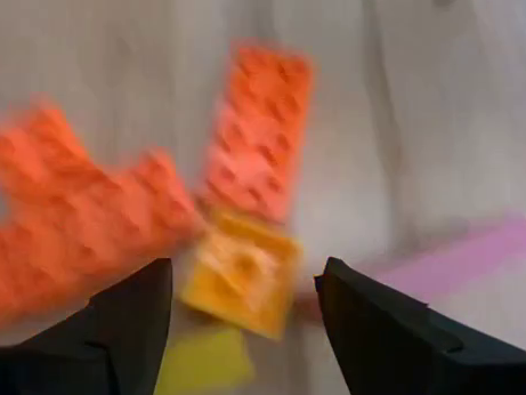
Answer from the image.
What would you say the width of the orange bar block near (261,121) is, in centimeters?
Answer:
Maybe 2.9 centimeters.
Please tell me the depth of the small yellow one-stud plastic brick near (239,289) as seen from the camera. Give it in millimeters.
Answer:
Around 113 millimeters.
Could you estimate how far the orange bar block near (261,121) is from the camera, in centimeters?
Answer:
13.1 centimeters from the camera.
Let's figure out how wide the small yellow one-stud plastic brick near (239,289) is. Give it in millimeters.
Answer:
I'd put it at 31 millimeters.
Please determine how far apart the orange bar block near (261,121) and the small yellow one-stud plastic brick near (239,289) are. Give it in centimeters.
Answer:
Just about 5.9 centimeters.
